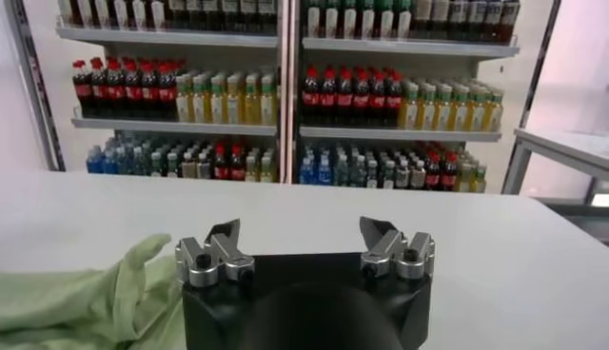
distance from camera to the surface at 317,236 (feet) ... 1.4
the surface at 294,50 depth estimate (feet) ... 3.9
the surface at 478,29 range from camera (feet) ... 4.2
Euclidean the surface at 452,84–the surface at 222,109 (feet) ... 3.4
depth at the surface at 222,109 (feet) ... 4.5
